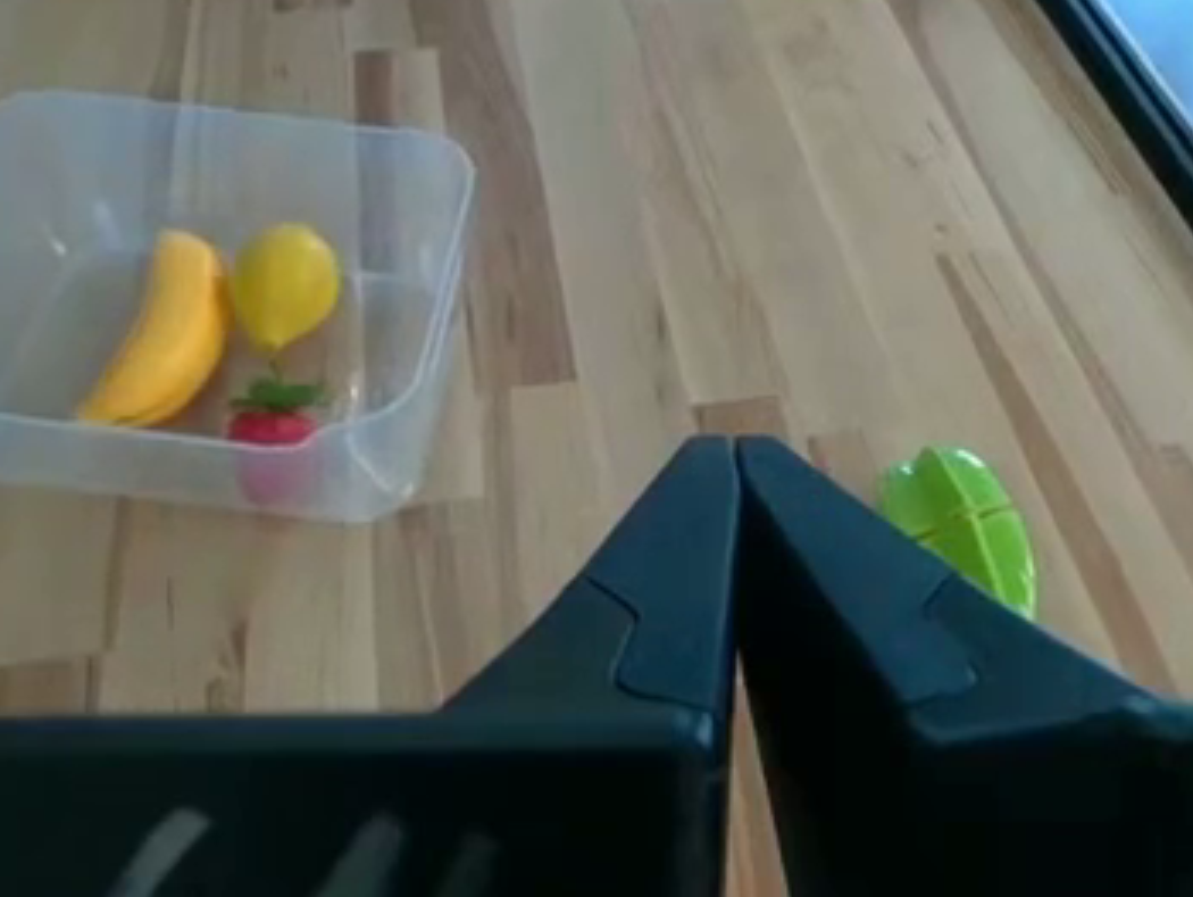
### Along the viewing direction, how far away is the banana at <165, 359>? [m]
About 0.422 meters.

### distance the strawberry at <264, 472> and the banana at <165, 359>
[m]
They're about 0.072 meters apart.

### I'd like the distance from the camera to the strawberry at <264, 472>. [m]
Somewhere near 0.386 meters.

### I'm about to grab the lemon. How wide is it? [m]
I'd put it at 0.046 meters.

